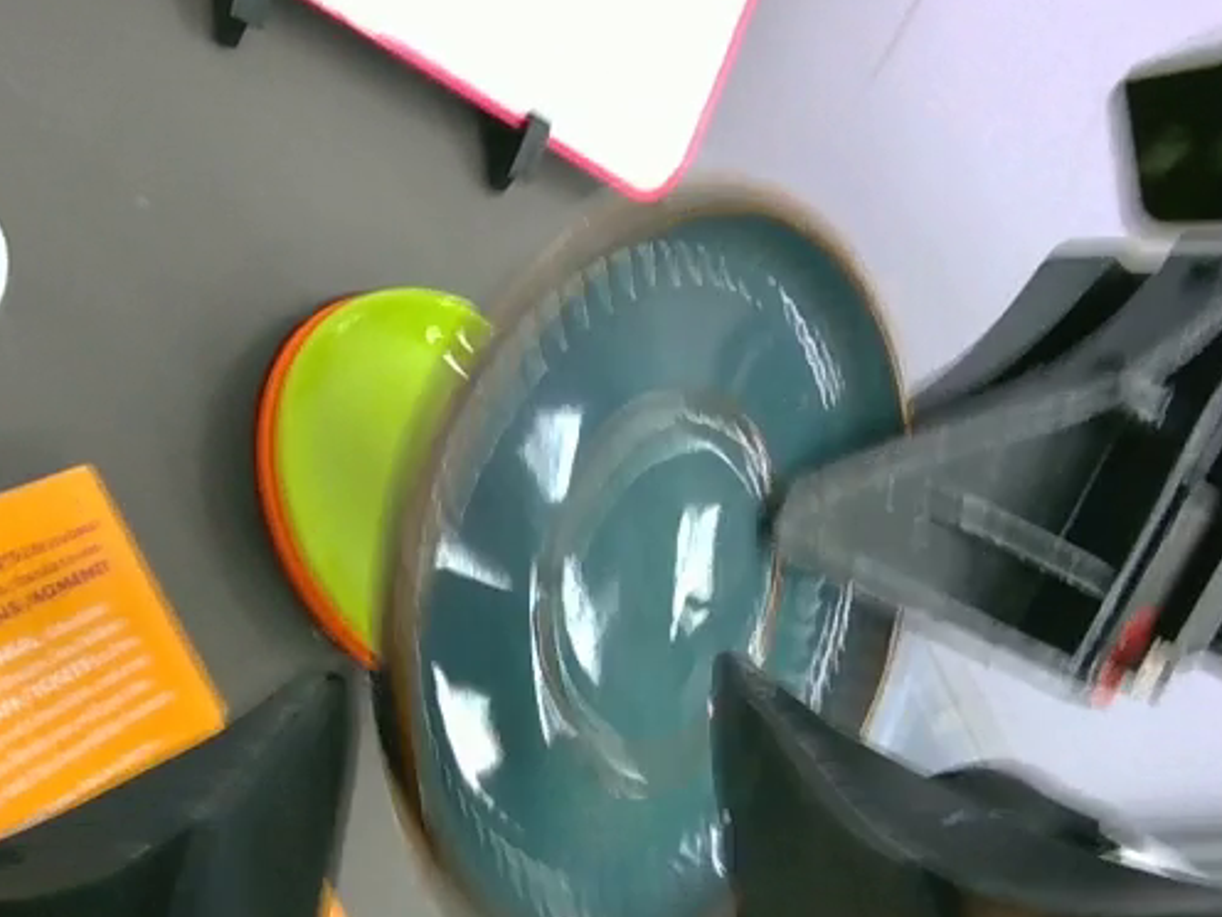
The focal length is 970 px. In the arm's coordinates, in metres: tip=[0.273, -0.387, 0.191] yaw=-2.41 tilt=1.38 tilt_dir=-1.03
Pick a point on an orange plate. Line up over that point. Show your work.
Orange plate: at (277, 454)
Going straight down, the gripper lands at: (474, 694)
Error right in the image ~ 0.025 m (measured parallel to the ground, though from here the point appears left of the landing spot)
Error up in the image ~ 0.109 m
Image right, in the arm's axes = (cos(yaw), sin(yaw)) = (cos(-2.41), sin(-2.41)) = (-0.744, -0.668)
Image up, in the arm's axes = (-sin(yaw), cos(yaw)) = (0.668, -0.744)
Move = error right * image right + error up * image up = 0.025 * (-0.744, -0.668) + 0.109 * (0.668, -0.744) = (0.054, -0.098) m
Target = tip + move = (0.273, -0.387) + (0.054, -0.098) = (0.327, -0.485) m
Distance to move = sqrt(0.054**2 + (-0.098)**2) = 0.112 m
Lined up already (within 0.02 m)? 0.112 >= 0.02, so no
